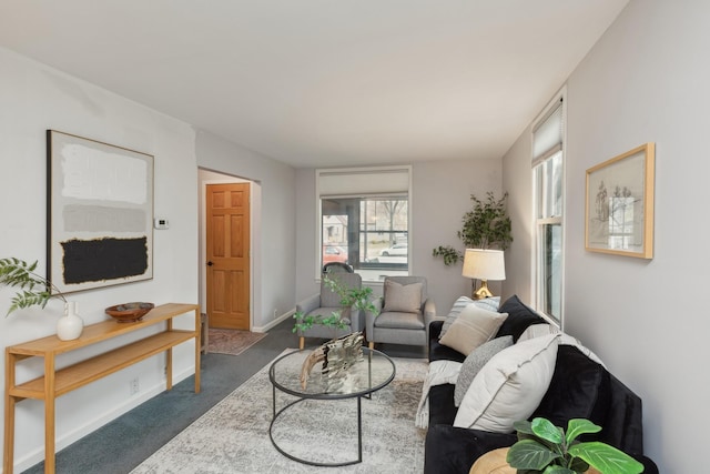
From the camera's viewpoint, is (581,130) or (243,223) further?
(243,223)

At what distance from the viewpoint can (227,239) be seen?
4.91 meters

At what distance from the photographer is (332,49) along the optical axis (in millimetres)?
1959

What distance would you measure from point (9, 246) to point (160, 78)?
1.35 meters

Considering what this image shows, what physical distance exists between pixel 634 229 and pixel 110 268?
3.20m

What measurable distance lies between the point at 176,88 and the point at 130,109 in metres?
0.55

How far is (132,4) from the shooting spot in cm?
157

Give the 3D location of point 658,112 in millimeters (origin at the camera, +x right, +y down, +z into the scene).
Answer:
(1173, -480, 1338)

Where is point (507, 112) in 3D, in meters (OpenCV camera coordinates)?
(1.32, -1.08, 3.01)

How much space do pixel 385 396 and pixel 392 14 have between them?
8.81 feet

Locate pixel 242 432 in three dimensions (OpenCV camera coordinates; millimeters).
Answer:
(-774, 1342, 2379)

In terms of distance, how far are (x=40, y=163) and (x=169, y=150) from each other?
108 cm

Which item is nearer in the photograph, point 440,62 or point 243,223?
point 440,62

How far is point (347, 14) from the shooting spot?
5.39 ft

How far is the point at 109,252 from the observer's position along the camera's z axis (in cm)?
255

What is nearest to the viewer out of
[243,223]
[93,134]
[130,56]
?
[130,56]

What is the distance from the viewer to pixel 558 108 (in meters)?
2.50

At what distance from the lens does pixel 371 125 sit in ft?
11.1

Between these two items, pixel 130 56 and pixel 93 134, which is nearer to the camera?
pixel 130 56

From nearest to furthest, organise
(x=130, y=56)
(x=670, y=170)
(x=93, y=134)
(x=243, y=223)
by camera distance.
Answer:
(x=670, y=170) → (x=130, y=56) → (x=93, y=134) → (x=243, y=223)

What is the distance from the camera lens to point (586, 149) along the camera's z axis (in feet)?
6.55

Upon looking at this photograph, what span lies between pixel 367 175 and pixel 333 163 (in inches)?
22.7

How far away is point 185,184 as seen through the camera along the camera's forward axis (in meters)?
3.32
